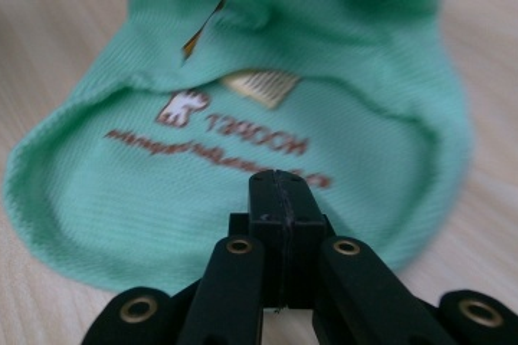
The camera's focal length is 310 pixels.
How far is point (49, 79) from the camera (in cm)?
16.4
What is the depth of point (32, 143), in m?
0.136
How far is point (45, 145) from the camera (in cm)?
13.7
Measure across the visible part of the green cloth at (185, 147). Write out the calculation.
Actual size ~ 18.8 cm
Endpoints: (17, 147), (469, 147)
Size in pixels = 469 - 17 = 452 px
